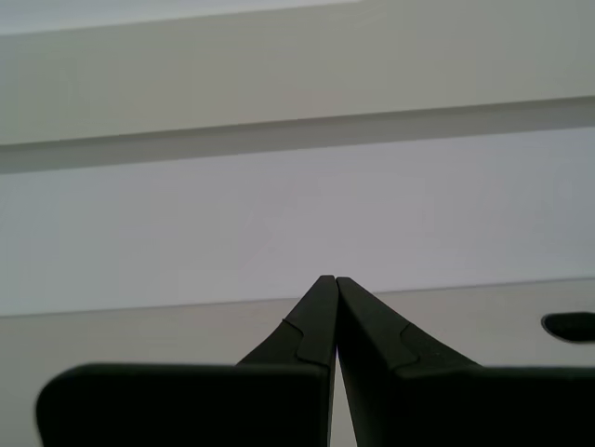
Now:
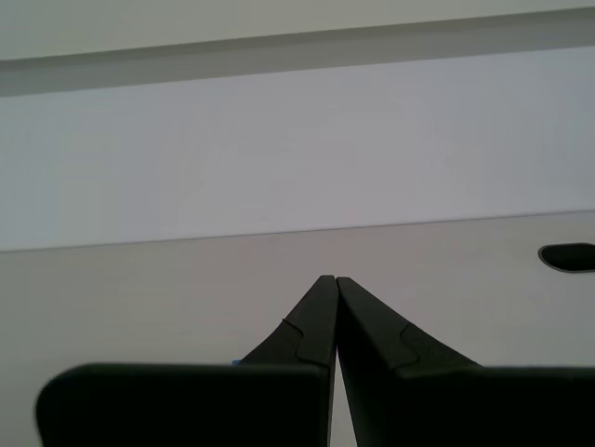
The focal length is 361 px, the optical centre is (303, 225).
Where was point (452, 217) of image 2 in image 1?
[452, 283]
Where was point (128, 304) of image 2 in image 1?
hidden
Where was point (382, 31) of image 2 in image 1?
[379, 114]
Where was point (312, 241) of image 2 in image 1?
hidden
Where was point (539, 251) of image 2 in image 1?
[542, 320]
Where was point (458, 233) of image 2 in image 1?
[459, 299]
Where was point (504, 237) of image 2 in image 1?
[505, 305]
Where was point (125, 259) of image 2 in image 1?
[128, 323]
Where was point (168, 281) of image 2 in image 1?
[170, 347]
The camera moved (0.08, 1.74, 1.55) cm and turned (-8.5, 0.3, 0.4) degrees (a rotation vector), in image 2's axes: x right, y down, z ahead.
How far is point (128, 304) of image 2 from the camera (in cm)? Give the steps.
Same point in image 1: hidden, so can't triangulate
Estimated depth ≈ 46.3 cm
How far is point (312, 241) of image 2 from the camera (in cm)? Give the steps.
Same point in image 1: hidden, so can't triangulate
Estimated depth ≈ 53.7 cm
